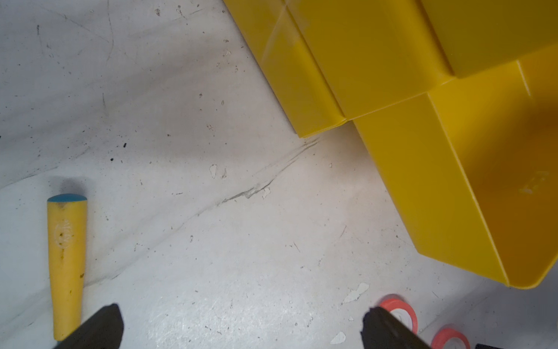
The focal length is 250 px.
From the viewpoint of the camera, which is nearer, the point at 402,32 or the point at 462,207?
the point at 402,32

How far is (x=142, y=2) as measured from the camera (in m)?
0.213

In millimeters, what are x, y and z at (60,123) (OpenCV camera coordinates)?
(-180, -40, 186)

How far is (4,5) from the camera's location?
17.4 cm

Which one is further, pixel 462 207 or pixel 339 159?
pixel 339 159

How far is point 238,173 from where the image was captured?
240 mm

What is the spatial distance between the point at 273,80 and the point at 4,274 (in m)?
0.264

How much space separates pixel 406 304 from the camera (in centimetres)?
30.2

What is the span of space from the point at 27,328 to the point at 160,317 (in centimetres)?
10.0

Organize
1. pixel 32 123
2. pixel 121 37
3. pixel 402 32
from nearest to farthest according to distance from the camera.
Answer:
1. pixel 402 32
2. pixel 32 123
3. pixel 121 37

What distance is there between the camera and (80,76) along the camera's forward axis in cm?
19.2

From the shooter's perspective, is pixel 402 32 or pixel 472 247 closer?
pixel 402 32

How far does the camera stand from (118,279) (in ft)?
0.646

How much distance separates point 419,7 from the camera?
0.377 ft

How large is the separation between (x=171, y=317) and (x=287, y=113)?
20.2 centimetres

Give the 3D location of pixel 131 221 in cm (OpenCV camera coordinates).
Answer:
(-12.8, 3.8, 20.3)

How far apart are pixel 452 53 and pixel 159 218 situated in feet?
0.714

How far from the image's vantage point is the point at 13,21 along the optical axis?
176mm

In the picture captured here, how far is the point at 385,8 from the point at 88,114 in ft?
0.725

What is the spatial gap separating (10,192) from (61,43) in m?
0.121

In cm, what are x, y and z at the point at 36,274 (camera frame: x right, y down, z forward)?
(-19.3, 7.4, 17.5)

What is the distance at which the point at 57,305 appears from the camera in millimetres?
166

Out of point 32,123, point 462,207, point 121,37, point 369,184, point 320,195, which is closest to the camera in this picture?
point 462,207
